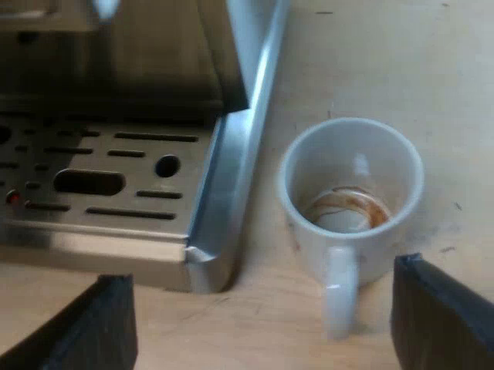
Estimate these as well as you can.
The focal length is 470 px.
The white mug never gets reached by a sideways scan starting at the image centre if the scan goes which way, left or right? left
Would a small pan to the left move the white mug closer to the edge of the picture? yes
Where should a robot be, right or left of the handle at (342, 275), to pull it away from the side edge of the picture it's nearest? left
